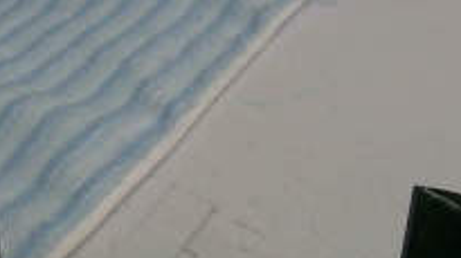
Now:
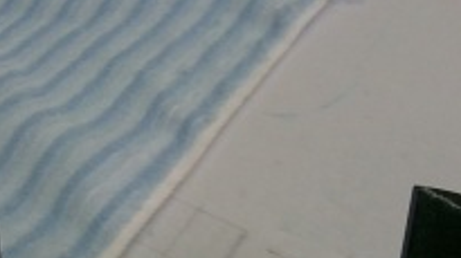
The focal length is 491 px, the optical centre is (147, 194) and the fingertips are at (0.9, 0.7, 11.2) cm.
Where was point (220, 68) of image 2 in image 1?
[202, 59]
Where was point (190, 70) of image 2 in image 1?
[173, 60]
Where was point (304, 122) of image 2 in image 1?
[277, 110]
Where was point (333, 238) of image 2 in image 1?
[298, 214]
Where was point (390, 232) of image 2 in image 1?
[350, 209]
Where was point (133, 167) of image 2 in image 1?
[116, 144]
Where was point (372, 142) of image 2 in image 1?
[338, 129]
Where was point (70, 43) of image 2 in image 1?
[59, 32]
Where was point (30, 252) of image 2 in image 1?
[13, 217]
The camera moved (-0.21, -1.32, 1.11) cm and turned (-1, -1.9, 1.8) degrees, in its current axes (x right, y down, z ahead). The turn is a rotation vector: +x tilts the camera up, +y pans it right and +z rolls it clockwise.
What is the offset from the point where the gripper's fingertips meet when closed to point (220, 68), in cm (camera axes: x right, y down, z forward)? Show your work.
Same point in image 1: (202, 59)
Lens distortion: small
Without the rotation = (202, 59) rotated by (1, 1.9, -1.8) degrees = (214, 47)
Parallax in y = 47 - 68 = -21 px
Pixels from centre = 47 - 194 = -147 px
Depth = (focal length × move down - pixels from centre × move ahead) / parallax = (491 × (-1.32) - (-147) × 1.11) / (-21) = (-648.12 - (-163.17)) / (-21) = -484.95 / (-21) = 23.1 cm
Right of the camera = (x - centre x) × depth / focal length = (220 - 147) × 23.1 / 491 = 3.4 cm
Down from the camera = (y - centre y) × depth / focal length = (68 - 194) × 23.1 / 491 = -5.9 cm
Offset = (right, down, depth) - fingertips = (3.4, -5.9, 23.1) - (0.9, 0.7, 11.2) = (2.5, -6.6, 11.9) cm
Between the fingers? no
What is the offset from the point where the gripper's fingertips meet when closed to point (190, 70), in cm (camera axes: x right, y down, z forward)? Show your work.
Same point in image 1: (173, 60)
Lens distortion: small
Without the rotation = (173, 60) rotated by (1, 1.9, -1.8) degrees = (185, 49)
Parallax in y = 49 - 70 = -21 px
Pixels from centre = 49 - 194 = -145 px
Depth = (focal length × move down - pixels from centre × move ahead) / parallax = (491 × (-1.32) - (-145) × 1.11) / (-21) = (-648.12 - (-160.95)) / (-21) = -487.17 / (-21) = 23.2 cm
Right of the camera = (x - centre x) × depth / focal length = (190 - 147) × 23.2 / 491 = 2.0 cm
Down from the camera = (y - centre y) × depth / focal length = (70 - 194) × 23.2 / 491 = -5.9 cm
Offset = (right, down, depth) - fingertips = (2.0, -5.9, 23.2) - (0.9, 0.7, 11.2) = (1.1, -6.6, 12.0) cm
Between the fingers? no
